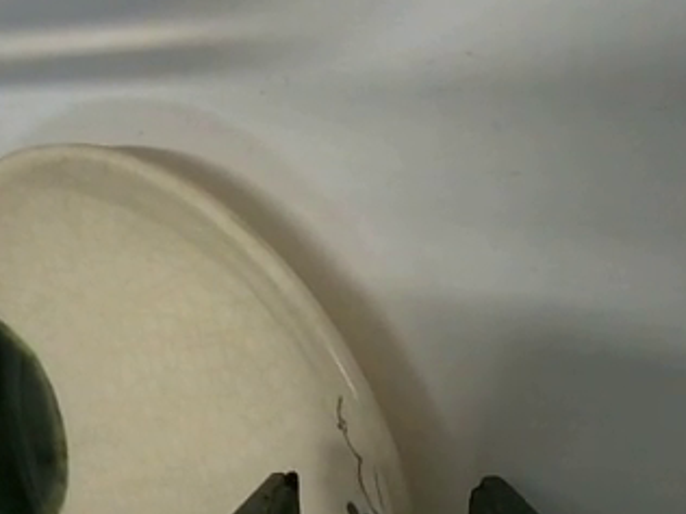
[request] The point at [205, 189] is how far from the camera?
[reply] around 0.166 m
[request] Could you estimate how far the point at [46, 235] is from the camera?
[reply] around 0.191 m
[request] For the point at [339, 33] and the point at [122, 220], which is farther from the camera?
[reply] the point at [122, 220]
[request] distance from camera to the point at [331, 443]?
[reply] around 0.155 m
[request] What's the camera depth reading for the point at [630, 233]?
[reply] around 0.119 m
